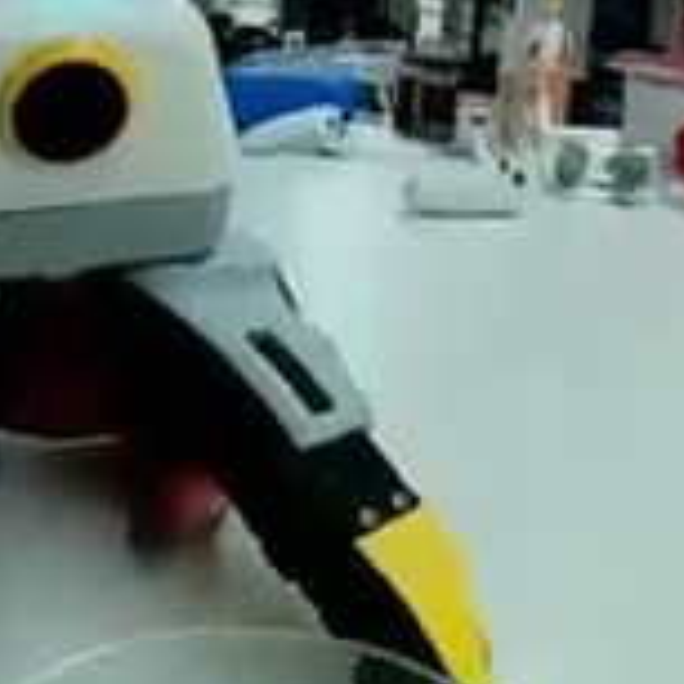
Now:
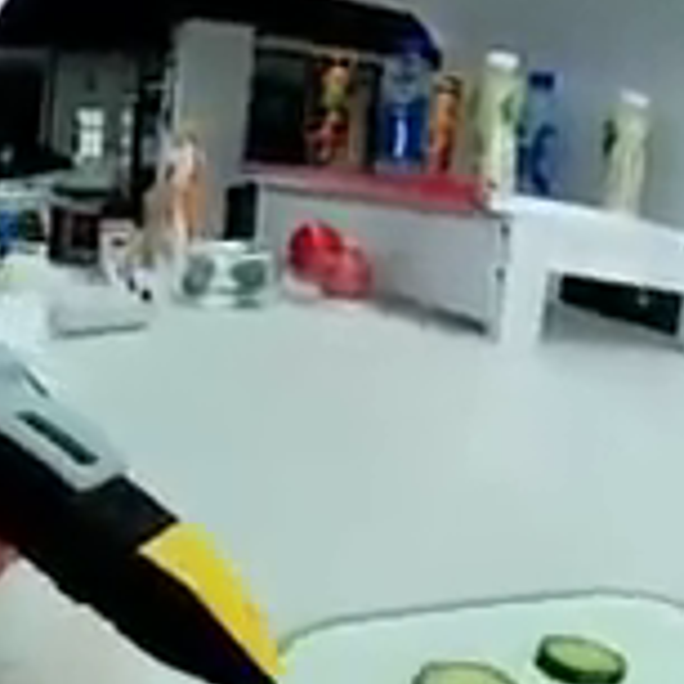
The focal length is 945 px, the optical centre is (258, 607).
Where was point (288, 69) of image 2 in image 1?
out of view
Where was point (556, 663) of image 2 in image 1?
out of view
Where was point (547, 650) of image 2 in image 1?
out of view
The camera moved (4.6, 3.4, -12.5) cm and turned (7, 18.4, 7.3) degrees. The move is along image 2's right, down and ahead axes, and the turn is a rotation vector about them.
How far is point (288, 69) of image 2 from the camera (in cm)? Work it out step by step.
Match in image 1: out of view, so can't triangulate
Depth by eye ≈ 585.8 cm
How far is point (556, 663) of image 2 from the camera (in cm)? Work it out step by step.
Match in image 1: out of view, so can't triangulate
Depth by eye ≈ 30.1 cm
